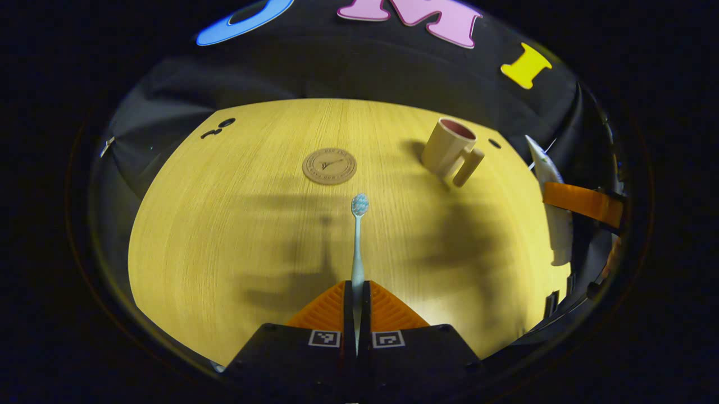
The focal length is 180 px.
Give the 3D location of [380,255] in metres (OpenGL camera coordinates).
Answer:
(0.026, -0.067, -0.209)

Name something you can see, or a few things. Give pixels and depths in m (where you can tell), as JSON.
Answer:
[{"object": "light-blue toothbrush", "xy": [358, 241]}, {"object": "beige handled mug", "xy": [450, 150], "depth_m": 0.254}, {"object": "round brown coaster", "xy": [329, 166], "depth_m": 0.286}]

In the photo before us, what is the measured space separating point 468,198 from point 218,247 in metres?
0.41

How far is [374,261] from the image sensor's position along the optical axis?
203 millimetres

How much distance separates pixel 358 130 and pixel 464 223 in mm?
302

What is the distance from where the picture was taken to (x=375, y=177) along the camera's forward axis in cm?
28.5

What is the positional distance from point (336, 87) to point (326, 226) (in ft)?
1.48

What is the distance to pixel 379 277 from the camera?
193 mm

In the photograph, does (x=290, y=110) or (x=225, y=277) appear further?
(x=290, y=110)

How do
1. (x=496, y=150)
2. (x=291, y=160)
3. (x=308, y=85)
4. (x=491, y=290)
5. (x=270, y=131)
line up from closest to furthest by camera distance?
(x=491, y=290), (x=291, y=160), (x=270, y=131), (x=308, y=85), (x=496, y=150)

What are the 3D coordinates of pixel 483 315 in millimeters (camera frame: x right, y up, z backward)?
(177, -175, -163)

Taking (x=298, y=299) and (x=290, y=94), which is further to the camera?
(x=290, y=94)

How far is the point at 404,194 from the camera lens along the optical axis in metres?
0.27

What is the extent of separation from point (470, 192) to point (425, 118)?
0.32 meters

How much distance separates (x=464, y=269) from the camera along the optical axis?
205 mm

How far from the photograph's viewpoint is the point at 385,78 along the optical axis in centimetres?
37.8

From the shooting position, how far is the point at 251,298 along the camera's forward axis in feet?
0.51

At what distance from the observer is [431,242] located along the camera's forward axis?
0.23 meters
